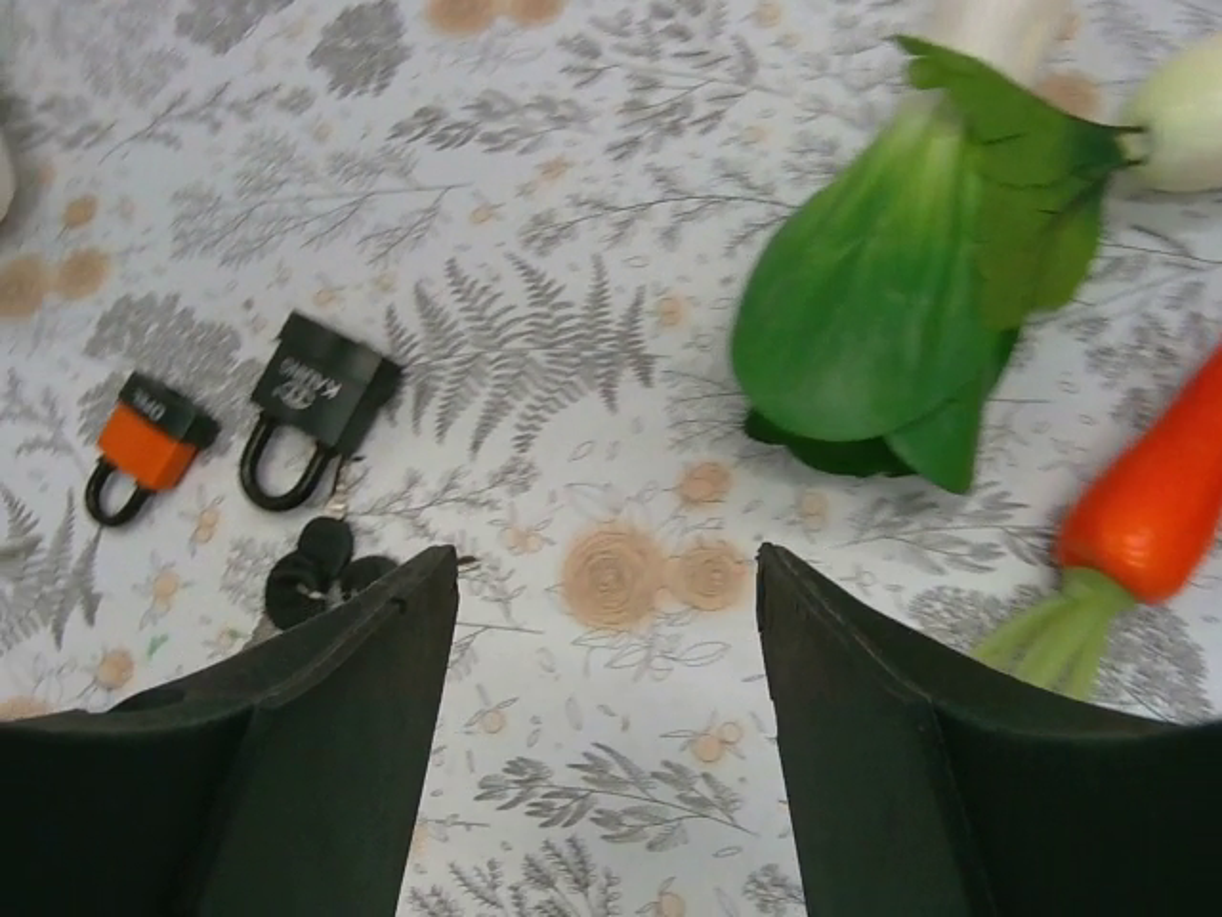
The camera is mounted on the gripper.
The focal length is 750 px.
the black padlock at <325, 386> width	5.2 centimetres.
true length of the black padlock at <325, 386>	8.6 centimetres.
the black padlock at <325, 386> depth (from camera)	33.0 centimetres.
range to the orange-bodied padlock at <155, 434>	34.5 centimetres.
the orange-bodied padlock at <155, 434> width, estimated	4.2 centimetres.
